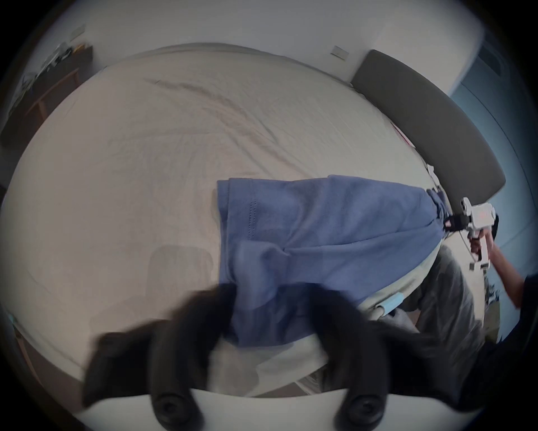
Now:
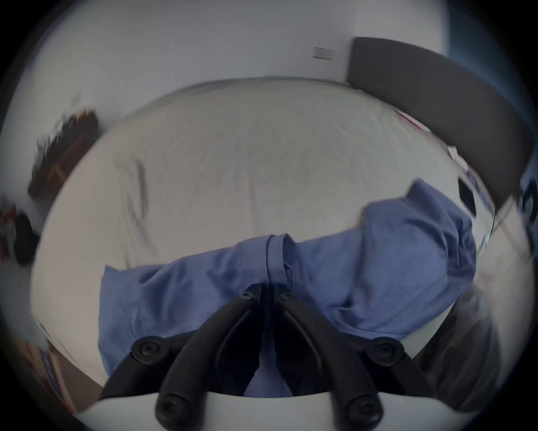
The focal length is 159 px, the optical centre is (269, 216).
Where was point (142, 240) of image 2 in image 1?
[286, 167]
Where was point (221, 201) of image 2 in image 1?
[337, 155]
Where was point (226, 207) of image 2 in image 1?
[343, 161]
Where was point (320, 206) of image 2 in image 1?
[380, 176]
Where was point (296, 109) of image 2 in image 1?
[334, 101]
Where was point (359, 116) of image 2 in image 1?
[372, 121]
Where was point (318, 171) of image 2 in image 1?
[371, 155]
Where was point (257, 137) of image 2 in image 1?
[328, 116]
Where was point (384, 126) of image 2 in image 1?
[387, 134]
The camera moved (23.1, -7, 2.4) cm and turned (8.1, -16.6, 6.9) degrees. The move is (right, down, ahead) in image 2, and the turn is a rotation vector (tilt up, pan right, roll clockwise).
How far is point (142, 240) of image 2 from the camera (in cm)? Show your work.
Same point in image 1: (286, 167)
Lens distortion: too large to triangulate
Depth ≈ 15.9 cm
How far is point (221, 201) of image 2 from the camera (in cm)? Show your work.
Same point in image 1: (337, 155)
Lens distortion: too large to triangulate
Depth ≈ 19.0 cm
